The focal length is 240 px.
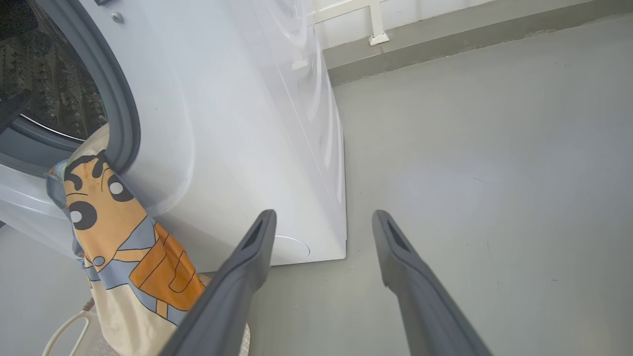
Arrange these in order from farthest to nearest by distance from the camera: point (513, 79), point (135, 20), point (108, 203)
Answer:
point (513, 79), point (108, 203), point (135, 20)

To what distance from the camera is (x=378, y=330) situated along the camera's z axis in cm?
33.8

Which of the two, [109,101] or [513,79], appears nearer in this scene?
[109,101]

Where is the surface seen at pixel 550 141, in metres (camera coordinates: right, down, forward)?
(0.443, -0.064, 0.445)

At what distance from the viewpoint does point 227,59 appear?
0.576 ft

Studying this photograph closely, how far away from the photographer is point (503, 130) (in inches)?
19.74

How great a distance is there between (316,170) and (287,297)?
0.834 feet

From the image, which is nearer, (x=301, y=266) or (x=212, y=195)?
(x=212, y=195)

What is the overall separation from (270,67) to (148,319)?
1.166 ft

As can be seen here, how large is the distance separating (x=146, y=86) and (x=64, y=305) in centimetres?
67.2

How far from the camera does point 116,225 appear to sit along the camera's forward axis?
0.947 ft

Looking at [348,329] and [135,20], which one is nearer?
[135,20]

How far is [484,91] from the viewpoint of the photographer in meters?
0.599

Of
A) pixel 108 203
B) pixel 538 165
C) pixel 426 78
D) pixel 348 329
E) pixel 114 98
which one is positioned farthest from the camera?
pixel 426 78

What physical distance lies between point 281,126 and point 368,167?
14.63 inches

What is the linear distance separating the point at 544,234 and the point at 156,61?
0.525 metres

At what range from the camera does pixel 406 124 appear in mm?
612

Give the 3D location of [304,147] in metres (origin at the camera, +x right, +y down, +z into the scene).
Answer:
(-0.014, -0.030, 0.263)

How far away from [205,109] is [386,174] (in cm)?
40.6

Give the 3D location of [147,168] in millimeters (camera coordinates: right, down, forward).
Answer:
(-208, -7, 292)

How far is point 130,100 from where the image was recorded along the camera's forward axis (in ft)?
0.741

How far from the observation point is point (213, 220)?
0.335m

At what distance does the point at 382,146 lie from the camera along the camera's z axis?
0.586 meters
